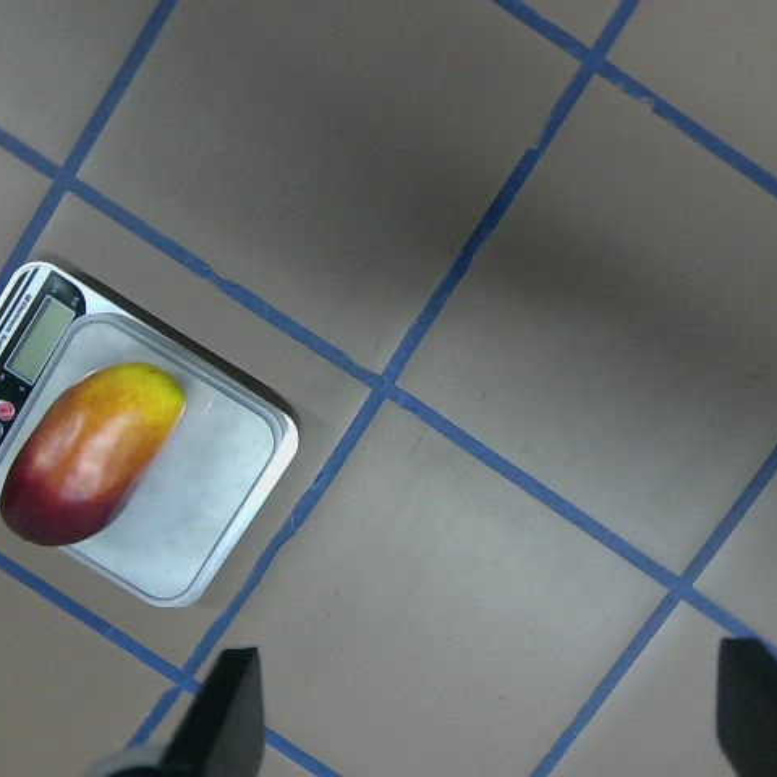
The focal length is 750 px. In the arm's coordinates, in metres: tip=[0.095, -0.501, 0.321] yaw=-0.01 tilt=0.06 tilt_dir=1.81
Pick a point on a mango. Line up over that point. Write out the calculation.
Mango: at (76, 470)
Spot straight below the gripper: (455, 449)
Offset right in the image ~ -0.202 m
Offset up in the image ~ 0.007 m (measured parallel to the ground, though from here the point appears below the landing spot)
Image right, in the arm's axes = (cos(yaw), sin(yaw)) = (cos(-0.01), sin(-0.01)) = (1.000, -0.010)
Image up, in the arm's axes = (-sin(yaw), cos(yaw)) = (0.010, 1.000)
Move = offset right * image right + offset up * image up = -0.202 * (1.000, -0.010) + 0.007 * (0.010, 1.000) = (-0.202, 0.009) m
Goal = tip + move = (0.095, -0.501) + (-0.202, 0.009) = (-0.107, -0.492) m
Length of the move = sqrt((-0.202)**2 + 0.009**2) = 0.202 m
Lined up to begin with (within 0.02 m)? 0.202 >= 0.02, so no
